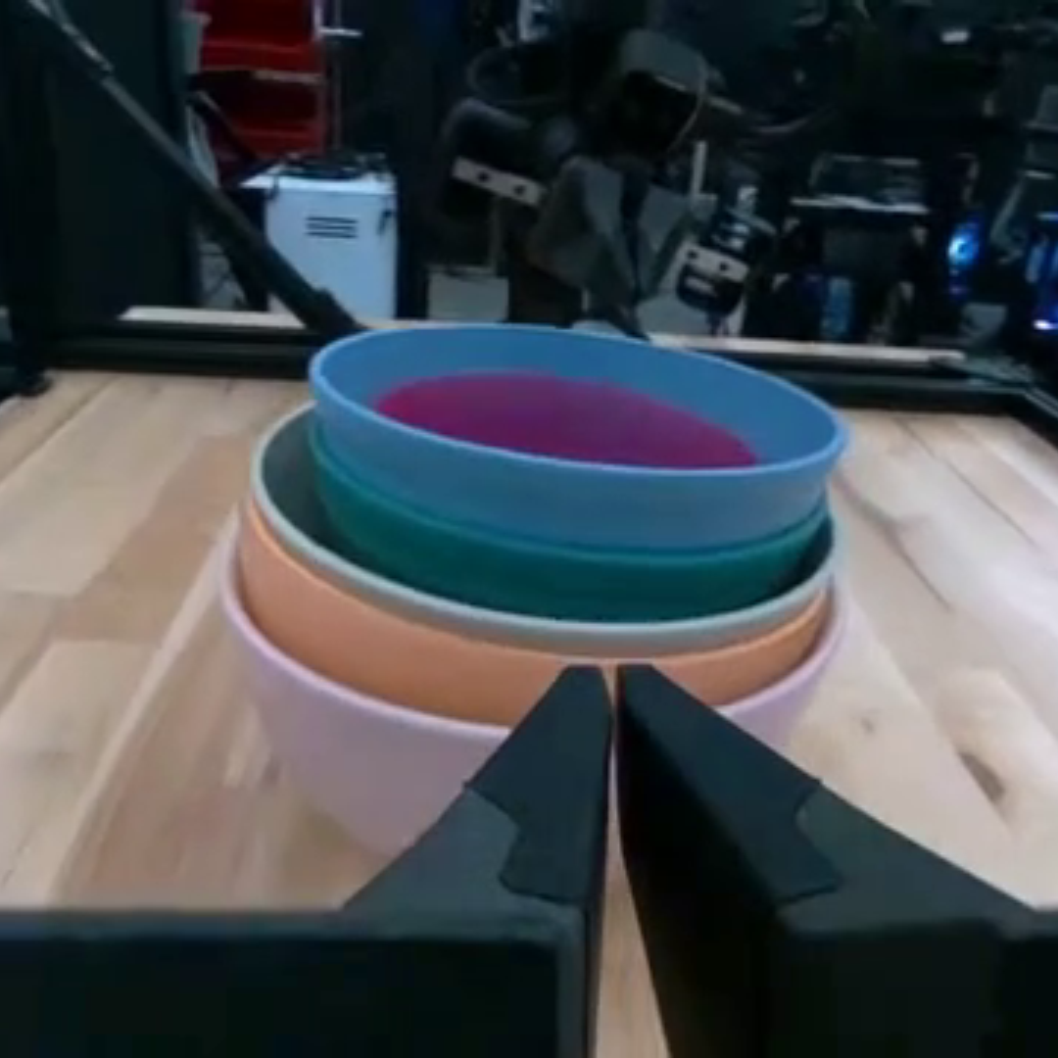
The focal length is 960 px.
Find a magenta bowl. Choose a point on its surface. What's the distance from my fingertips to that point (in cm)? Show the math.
Where the fingertips would meet: at (607, 698), depth: about 10.9 cm
Magenta bowl: at (530, 412), depth: about 33.0 cm
Ahead = object depth - fingertip depth = 33.0 - 10.9 = 22.1 cm
Right of the fingertips: about -0.5 cm
Down from the fingertips: about -6.1 cm
Distance = sqrt(ahead^2 + right^2 + down^2) = sqrt(22.1^2 + (-0.5)^2 + (-6.1)^2) = 22.9 cm
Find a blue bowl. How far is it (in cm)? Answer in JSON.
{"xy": [539, 498], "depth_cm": 21.1}
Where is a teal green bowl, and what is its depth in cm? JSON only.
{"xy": [539, 577], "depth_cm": 21.5}
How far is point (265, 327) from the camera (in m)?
0.741
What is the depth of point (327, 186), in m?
2.030
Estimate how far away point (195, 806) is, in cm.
30.9
